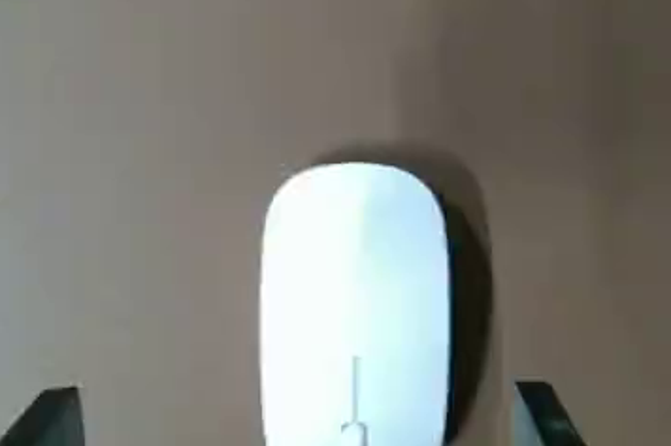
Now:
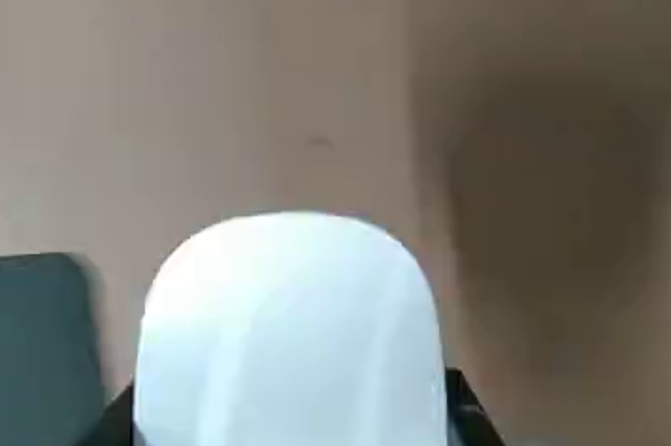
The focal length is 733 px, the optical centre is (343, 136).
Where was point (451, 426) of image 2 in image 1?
on the gripper
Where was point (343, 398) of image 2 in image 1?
out of view
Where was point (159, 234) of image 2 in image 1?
out of view
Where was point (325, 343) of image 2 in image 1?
out of view
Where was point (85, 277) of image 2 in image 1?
out of view
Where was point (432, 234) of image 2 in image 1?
out of view
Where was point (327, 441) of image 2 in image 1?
out of view
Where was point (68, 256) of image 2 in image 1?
out of view
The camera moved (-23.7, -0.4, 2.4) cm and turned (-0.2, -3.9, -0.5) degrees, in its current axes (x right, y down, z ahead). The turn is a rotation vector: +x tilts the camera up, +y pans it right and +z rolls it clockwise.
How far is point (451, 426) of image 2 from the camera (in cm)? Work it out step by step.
Same point in image 1: it moves with the camera, so can't triangulate
Depth ~ 13.0 cm
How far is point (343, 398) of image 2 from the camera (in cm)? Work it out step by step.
Same point in image 1: out of view, so can't triangulate
Depth ~ 13.4 cm
